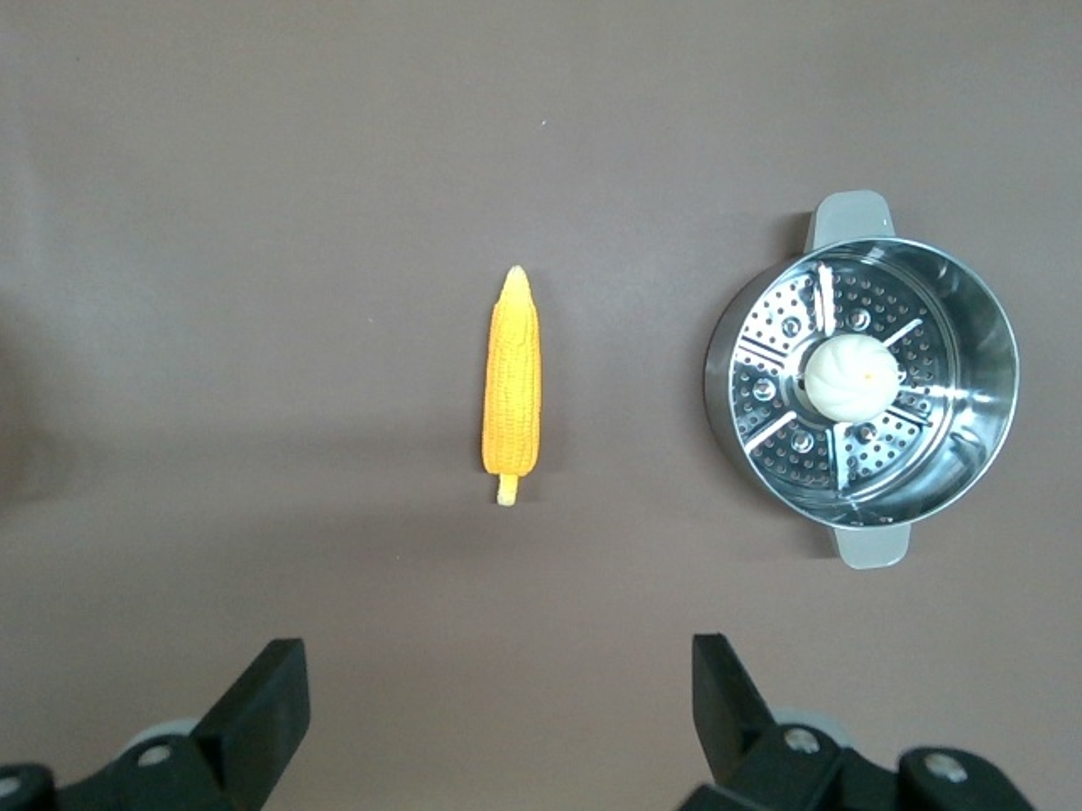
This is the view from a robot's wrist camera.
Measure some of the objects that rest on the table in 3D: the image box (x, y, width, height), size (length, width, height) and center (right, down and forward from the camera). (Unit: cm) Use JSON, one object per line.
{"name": "silver metal pot", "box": [705, 191, 314, 377], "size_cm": [25.6, 24.1, 7.3], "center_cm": [27.4, -1.9, 55.8]}

